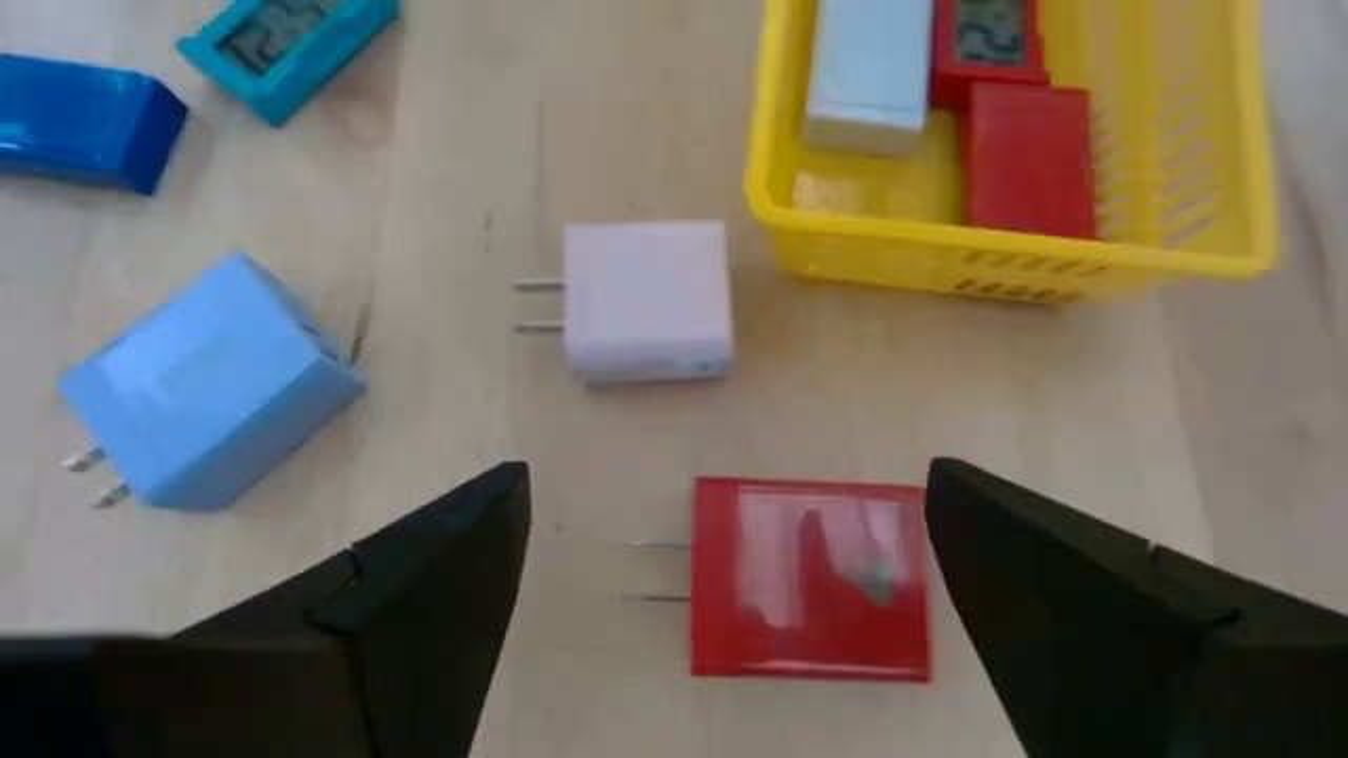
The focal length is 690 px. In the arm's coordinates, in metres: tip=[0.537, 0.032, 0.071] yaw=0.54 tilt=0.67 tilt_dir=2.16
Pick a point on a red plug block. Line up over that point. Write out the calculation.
Red plug block: at (811, 577)
Going straight down, the gripper lands at: (726, 522)
Offset right in the image ≈ 0.019 m
Offset up in the image ≈ -0.013 m
Image right, in the arm's axes = (cos(yaw), sin(yaw)) = (cos(0.54), sin(0.54)) = (0.858, 0.514)
Image up, in the arm's axes = (-sin(yaw), cos(yaw)) = (-0.514, 0.858)
Move = offset right · image right + offset up · image up = 0.019 · (0.858, 0.514) + (-0.013) · (-0.514, 0.858) = (0.023, -0.001) m
Goal = tip + move = (0.537, 0.032) + (0.023, -0.001) = (0.560, 0.031) m
Length of the move = √(0.023² + (-0.001)²) = 0.023 m
Already lined up (within 0.02 m)? 0.023 ≥ 0.02, so no
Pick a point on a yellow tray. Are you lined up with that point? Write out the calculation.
Yellow tray: at (1012, 268)
Going straight down, the gripper lands at: (726, 522)
Offset right in the image ≈ 0.072 m
Offset up in the image ≈ 0.060 m
Image right, in the arm's axes = (cos(yaw), sin(yaw)) = (cos(0.54), sin(0.54)) = (0.858, 0.514)
Image up, in the arm's axes = (-sin(yaw), cos(yaw)) = (-0.514, 0.858)
Move = offset right · image right + offset up · image up = 0.072 · (0.858, 0.514) + 0.060 · (-0.514, 0.858) = (0.031, 0.088) m
Goal = tip + move = (0.537, 0.032) + (0.031, 0.088) = (0.568, 0.120) m
Length of the move = √(0.031² + 0.088²) = 0.093 m
Lined up (within 0.02 m)? 0.093 ≥ 0.02, so no
